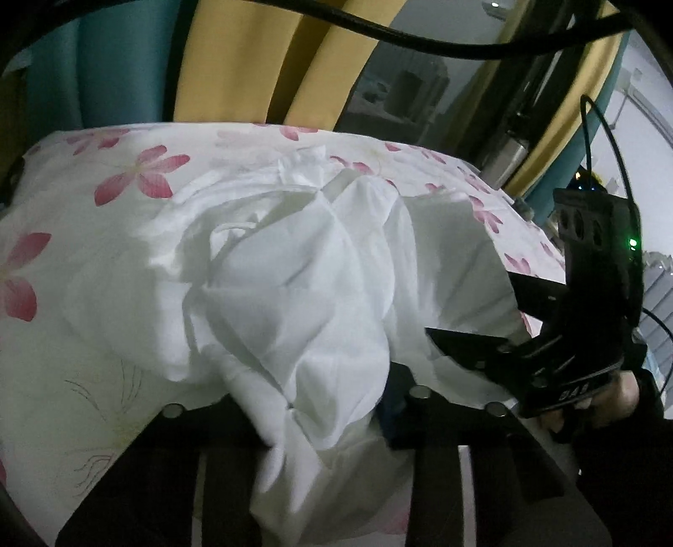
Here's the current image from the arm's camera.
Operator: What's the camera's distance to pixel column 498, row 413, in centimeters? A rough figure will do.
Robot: 6cm
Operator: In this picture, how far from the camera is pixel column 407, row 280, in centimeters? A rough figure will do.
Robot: 14cm
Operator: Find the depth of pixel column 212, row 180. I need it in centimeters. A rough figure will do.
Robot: 18cm
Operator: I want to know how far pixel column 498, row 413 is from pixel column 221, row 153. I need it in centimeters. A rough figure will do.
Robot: 29cm
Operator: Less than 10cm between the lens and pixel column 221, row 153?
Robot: no
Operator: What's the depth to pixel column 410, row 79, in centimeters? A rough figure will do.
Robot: 61cm
